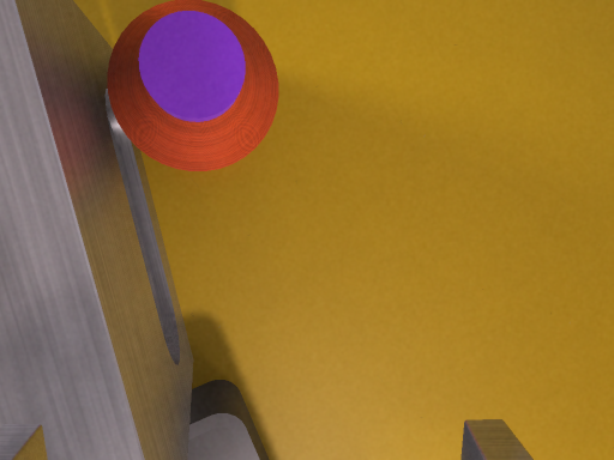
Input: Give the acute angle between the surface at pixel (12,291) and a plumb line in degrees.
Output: 90
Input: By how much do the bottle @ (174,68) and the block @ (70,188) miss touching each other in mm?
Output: 5
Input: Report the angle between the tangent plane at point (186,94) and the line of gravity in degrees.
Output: 90
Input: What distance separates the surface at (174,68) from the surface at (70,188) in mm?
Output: 46
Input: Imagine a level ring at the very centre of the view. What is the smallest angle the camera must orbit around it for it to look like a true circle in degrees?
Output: 14
